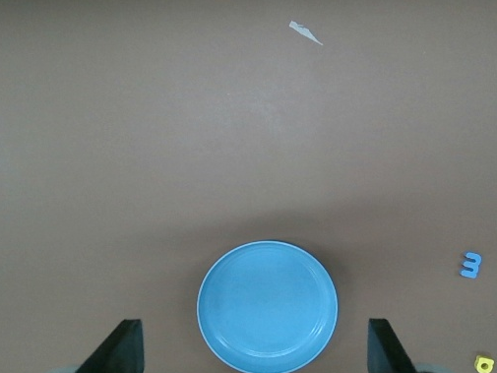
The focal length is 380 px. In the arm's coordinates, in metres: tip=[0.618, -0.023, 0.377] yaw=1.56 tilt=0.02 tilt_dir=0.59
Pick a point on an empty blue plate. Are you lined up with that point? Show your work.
Empty blue plate: pixel (269, 309)
Spot straight below the gripper: (270, 198)
Error right in the picture ≈ -0.004 m
Error up in the picture ≈ -0.162 m
Picture right, in the arm's axes = (cos(yaw), sin(yaw)) = (cos(1.56), sin(1.56)) = (0.011, 1.000)
Picture up, in the arm's axes = (-sin(yaw), cos(yaw)) = (-1.000, 0.011)
Move = error right · picture right + error up · picture up = -0.004 · (0.011, 1.000) + (-0.162) · (-1.000, 0.011) = (0.162, -0.006) m
New position = tip + move = (0.618, -0.023) + (0.162, -0.006) = (0.780, -0.029) m
Distance to move = √(0.162² + (-0.006)²) = 0.162 m
Lined up (within 0.02 m)? 0.162 ≥ 0.02, so no
